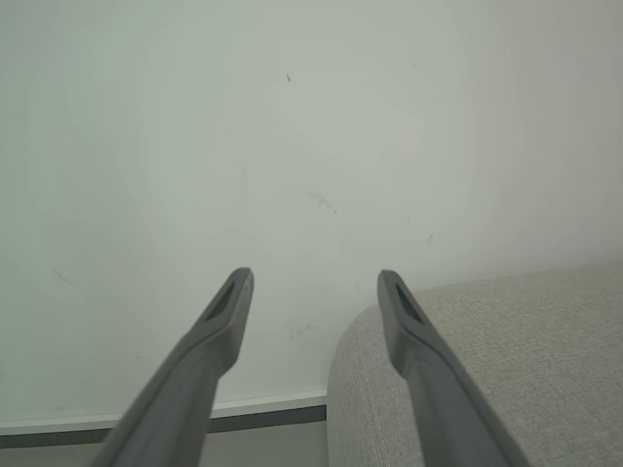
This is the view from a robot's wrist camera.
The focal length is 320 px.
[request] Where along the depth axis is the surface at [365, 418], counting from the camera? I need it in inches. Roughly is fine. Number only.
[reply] 9
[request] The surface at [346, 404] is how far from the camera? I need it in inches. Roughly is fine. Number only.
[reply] 11
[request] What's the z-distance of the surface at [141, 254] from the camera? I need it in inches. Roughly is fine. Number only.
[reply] 19
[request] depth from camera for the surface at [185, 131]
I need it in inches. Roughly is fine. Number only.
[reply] 17
